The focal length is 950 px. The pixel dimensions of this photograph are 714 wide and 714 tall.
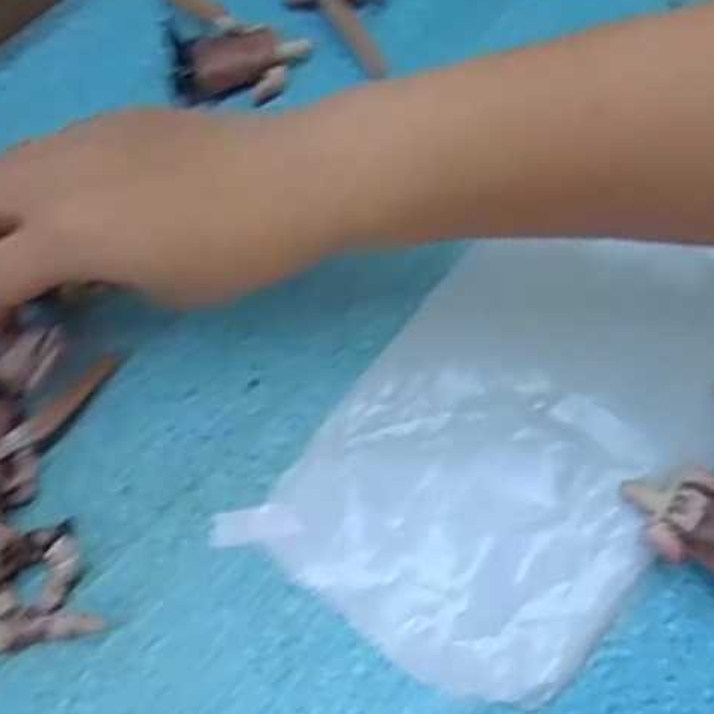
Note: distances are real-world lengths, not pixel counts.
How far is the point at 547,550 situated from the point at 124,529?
14.7cm

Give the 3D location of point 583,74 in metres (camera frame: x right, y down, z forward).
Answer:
(0.062, -0.077, 0.254)

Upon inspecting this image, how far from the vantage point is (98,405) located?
1.159 feet

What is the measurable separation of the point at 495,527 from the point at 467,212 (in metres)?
0.113

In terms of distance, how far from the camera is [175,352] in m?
0.360

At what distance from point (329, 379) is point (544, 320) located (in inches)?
3.33

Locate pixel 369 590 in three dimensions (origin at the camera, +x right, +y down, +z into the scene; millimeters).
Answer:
(4, 79, 322)

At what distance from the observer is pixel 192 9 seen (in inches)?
15.88

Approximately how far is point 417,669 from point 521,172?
0.164m

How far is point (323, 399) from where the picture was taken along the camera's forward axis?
35.0cm

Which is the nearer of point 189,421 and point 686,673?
point 686,673

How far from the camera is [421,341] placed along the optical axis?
357 millimetres

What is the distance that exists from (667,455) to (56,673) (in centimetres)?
22.2

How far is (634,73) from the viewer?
25.0cm

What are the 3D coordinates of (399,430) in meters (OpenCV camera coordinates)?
(0.015, 0.027, 0.345)

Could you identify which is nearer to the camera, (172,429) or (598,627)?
(598,627)

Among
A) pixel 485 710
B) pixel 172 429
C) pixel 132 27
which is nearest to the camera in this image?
pixel 485 710

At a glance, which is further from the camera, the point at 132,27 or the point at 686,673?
the point at 132,27

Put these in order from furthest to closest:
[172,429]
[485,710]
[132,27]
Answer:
[132,27] > [172,429] > [485,710]

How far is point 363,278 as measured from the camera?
36.7 cm

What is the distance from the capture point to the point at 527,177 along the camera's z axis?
0.901ft

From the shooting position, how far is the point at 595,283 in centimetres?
36.4

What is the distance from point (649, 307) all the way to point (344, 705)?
7.20 inches
